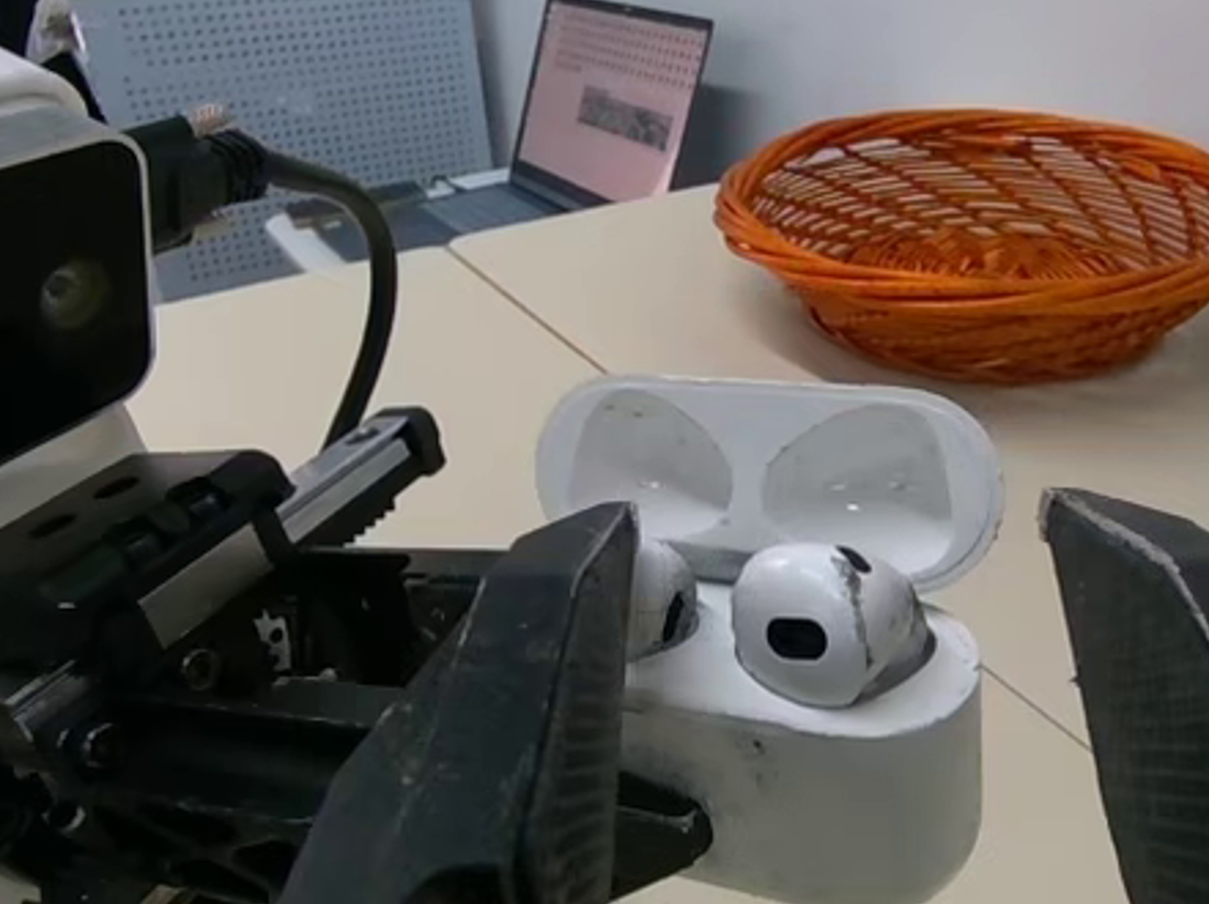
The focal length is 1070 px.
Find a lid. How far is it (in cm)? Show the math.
Pixel: (736, 469)
Edges: (537, 472), (1000, 491)
Span in pixels = sqrt((1000 - 537)**2 + (491 - 472)**2) = 463 px
True span ~ 5.9 cm
Depth = focal length * true span / span in pixels = 1070 * 5.9 / 463 = 13.6 cm
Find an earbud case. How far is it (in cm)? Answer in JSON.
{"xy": [845, 812], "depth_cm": 11.5}
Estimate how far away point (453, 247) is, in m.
0.71
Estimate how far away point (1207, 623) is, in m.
0.07
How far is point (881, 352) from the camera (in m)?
0.55
